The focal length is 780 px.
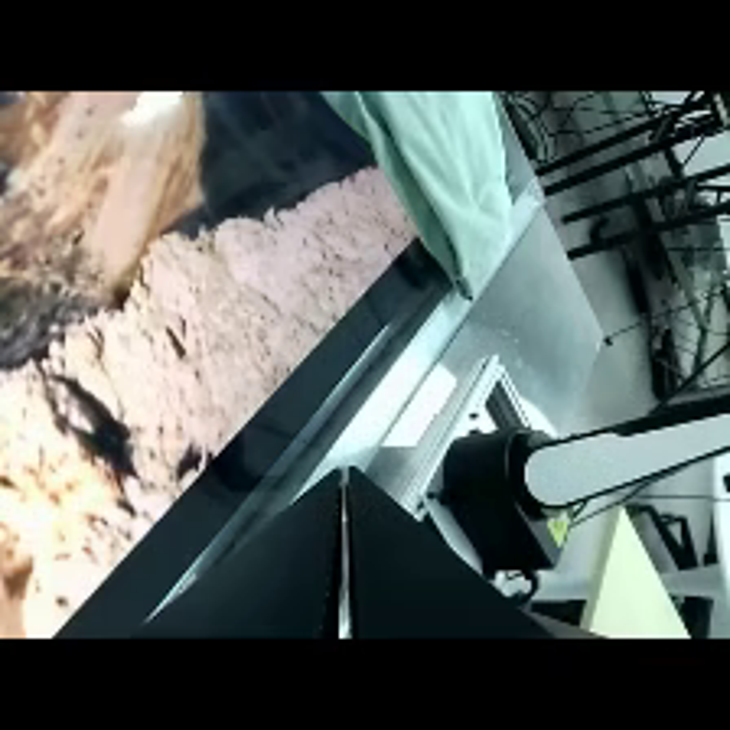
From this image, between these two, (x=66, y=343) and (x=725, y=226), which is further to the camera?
(x=725, y=226)

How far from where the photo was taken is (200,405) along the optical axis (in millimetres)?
574

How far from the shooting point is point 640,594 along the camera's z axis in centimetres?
98.8

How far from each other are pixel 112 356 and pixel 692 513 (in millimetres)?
3236

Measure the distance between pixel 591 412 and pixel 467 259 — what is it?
2.17m

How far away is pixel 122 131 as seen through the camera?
0.57m

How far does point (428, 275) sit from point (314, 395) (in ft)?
0.81

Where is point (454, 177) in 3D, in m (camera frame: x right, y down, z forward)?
(0.120, -0.210, 0.822)

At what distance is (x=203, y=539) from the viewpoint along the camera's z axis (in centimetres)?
56.4

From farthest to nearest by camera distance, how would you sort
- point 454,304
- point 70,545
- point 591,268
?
point 591,268, point 454,304, point 70,545

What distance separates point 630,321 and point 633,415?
0.45 meters

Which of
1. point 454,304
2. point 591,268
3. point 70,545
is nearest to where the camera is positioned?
point 70,545

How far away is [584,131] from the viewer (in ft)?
10.87

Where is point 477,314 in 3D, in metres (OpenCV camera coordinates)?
(0.161, -0.074, 0.919)

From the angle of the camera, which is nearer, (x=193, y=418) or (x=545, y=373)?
(x=193, y=418)

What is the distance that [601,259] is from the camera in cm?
324.3

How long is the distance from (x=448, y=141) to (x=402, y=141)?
0.218 feet

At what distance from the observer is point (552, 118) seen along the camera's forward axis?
309.6 centimetres

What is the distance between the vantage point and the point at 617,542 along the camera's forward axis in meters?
0.98

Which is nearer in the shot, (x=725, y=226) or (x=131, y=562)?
(x=131, y=562)

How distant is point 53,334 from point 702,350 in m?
3.66

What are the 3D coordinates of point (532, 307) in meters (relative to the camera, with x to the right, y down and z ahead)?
(0.255, -0.092, 1.036)

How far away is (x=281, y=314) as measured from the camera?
2.172 ft
